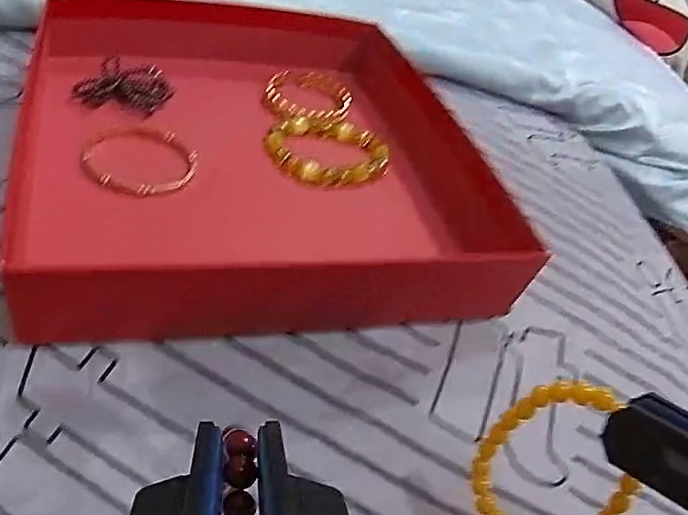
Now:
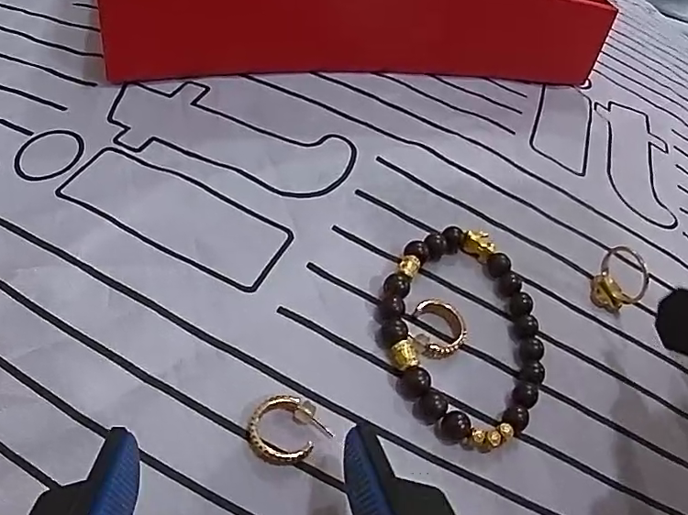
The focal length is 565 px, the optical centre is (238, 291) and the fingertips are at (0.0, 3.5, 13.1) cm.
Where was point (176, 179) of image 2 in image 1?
[82, 485]
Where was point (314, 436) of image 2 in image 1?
out of view
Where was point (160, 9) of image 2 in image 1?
[72, 295]
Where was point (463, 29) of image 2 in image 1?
[382, 295]
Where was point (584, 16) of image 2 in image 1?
[512, 269]
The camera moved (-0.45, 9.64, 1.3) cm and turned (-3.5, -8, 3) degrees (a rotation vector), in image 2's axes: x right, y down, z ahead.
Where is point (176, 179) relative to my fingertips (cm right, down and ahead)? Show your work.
Match in image 1: (82, 485)
Lens distortion: noticeable, but triangulation still works here
Without the rotation = (82, 485) rotated by (3.5, 8, -3) degrees = (175, 448)
Disparity in y = 448 − 179 = 269 px
Pixels from centre = 448 − 291 = 157 px
Depth = (focal length × move down − pixels from centre × move ahead) ÷ disparity = (565 × 9.64 − 157 × 1.3) ÷ 269 = (5446.6 − 204.1) ÷ 269 = 5242.5 ÷ 269 = 19.5 cm
Right of the camera = (x − centre x) × depth ÷ focal length = (176 − 238) × 19.5 ÷ 565 = -2.1 cm
Down from the camera = (y − centre y) × depth ÷ focal length = (179 − 291) × 19.5 ÷ 565 = -3.9 cm
From the fingertips = (right, down, depth) − fingertips = (-2.1, -3.9, 19.5) − (0.0, 3.5, 13.1) = (-2.1, -7.4, 6.4) cm
Would the fingertips close on that exact spot? no
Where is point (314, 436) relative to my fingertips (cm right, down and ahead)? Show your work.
Match in image 1: out of view, so can't triangulate
Depth by eye ≈ 13.8 cm
Right of the camera = (x − centre x) × depth ÷ focal length = (314 − 238) × 13.8 ÷ 565 = 1.9 cm
Down from the camera = (y − centre y) × depth ÷ focal length = (436 − 291) × 13.8 ÷ 565 = 3.5 cm
From the fingertips = (right, down, depth) − fingertips = (1.9, 3.5, 13.8) − (0.0, 3.5, 13.1) = (1.9, 0.0, 0.7) cm
Would the fingertips close on that exact spot? maybe
